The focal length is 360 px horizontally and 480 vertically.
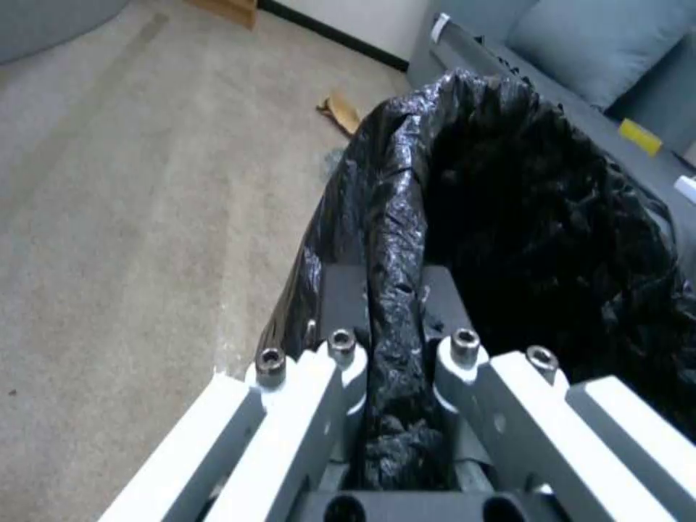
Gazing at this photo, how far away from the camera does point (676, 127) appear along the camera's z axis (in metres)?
1.24

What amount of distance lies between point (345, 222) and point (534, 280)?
142 mm

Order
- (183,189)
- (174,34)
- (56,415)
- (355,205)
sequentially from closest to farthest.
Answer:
(355,205), (56,415), (183,189), (174,34)

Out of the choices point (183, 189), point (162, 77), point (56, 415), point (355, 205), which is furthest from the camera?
point (162, 77)

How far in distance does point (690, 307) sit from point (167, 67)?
45.69 inches

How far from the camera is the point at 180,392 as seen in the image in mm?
464

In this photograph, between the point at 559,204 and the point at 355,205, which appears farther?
the point at 559,204

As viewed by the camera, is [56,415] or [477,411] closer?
[477,411]

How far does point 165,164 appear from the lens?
736 millimetres

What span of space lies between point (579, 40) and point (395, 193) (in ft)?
5.47

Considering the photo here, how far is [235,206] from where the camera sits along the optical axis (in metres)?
0.74

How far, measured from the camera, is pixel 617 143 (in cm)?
96.1

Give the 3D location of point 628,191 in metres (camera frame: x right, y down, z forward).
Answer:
(0.150, -0.027, 0.188)

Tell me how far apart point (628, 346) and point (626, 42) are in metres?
1.49

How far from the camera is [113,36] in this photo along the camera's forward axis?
100.1 cm

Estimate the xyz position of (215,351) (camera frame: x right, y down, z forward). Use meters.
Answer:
(-0.194, 0.103, 0.517)

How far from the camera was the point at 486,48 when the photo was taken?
1.25 meters

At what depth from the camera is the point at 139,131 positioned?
77.2 cm

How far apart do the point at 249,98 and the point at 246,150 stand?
0.807ft

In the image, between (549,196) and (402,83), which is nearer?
(549,196)

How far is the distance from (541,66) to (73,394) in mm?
1785

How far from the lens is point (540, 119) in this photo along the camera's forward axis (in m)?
0.18

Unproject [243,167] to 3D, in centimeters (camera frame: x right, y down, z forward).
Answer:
(-24.8, -16.2, 83.4)
